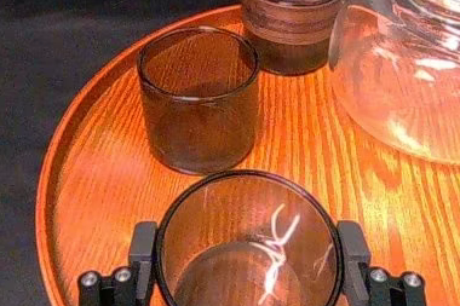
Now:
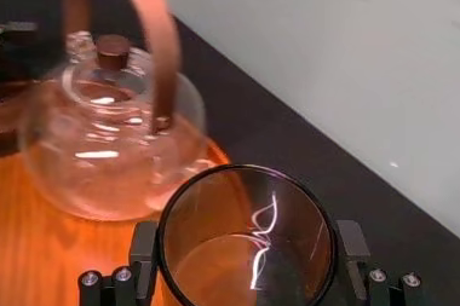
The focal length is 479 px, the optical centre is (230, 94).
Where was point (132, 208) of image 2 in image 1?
out of view
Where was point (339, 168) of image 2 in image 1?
out of view
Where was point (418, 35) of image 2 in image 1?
out of view
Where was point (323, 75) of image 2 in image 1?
out of view
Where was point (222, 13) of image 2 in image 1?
out of view
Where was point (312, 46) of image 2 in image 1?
out of view
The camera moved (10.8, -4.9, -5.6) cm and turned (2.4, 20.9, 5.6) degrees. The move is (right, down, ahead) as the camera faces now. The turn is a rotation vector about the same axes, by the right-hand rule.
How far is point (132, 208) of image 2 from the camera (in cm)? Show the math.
In image 1: out of view, so can't triangulate
Estimated depth ~ 33.7 cm
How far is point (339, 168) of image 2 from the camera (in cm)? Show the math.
In image 1: out of view, so can't triangulate
Estimated depth ~ 44.3 cm
